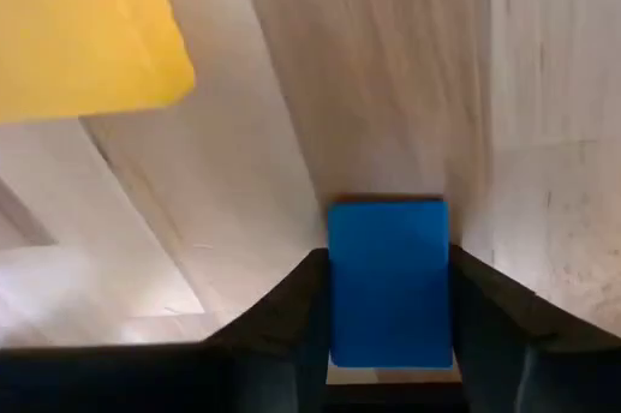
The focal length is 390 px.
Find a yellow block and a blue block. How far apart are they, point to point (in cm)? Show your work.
Yellow block: at (73, 45), depth: about 7.6 cm
Blue block: at (388, 237), depth: about 9.4 cm
Difference in the image plane: about 7.4 cm
Depth difference = 9.4 - 7.6 = 1.8 cm
Total distance = sqrt(difference in the image plane^2 + depth difference^2) = sqrt(7.4^2 + 1.8^2) = 7.6 cm
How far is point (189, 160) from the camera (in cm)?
9.8
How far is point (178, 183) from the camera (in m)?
0.103
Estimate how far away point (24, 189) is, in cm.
11.0
